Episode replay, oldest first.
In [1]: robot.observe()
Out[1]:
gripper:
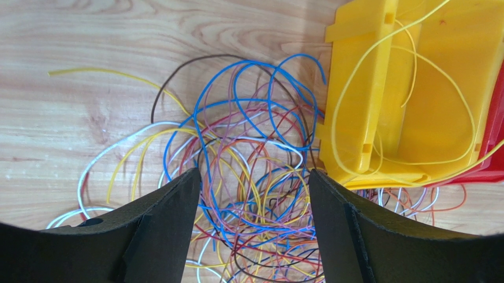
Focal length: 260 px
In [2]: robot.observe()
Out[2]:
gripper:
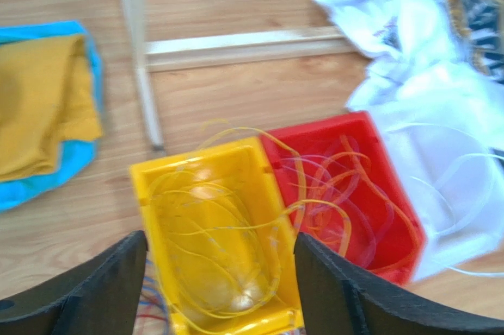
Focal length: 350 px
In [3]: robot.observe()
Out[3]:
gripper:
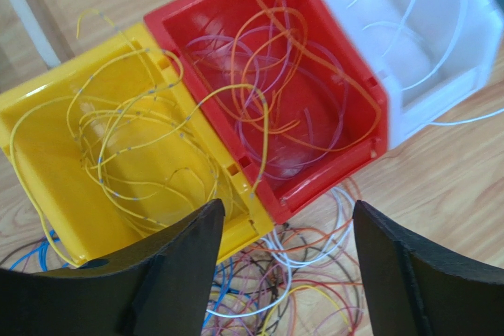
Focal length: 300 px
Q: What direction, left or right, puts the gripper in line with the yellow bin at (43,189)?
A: left
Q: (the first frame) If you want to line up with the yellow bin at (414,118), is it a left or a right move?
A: right
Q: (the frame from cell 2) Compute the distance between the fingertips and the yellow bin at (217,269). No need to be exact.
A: 0.22 m
